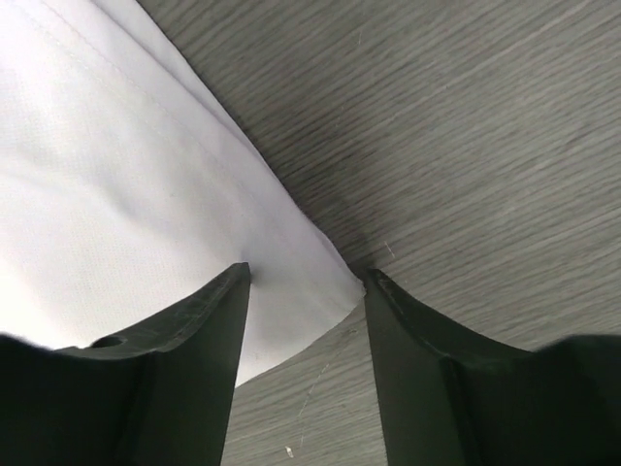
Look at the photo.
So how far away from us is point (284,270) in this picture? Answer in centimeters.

about 15.3 cm

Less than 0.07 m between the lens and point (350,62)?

nope

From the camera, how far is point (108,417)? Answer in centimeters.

about 5.3 cm

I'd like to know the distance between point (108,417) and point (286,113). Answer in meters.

about 0.104 m

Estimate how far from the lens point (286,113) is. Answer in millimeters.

about 130 mm

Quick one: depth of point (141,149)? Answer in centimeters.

about 14.0 cm

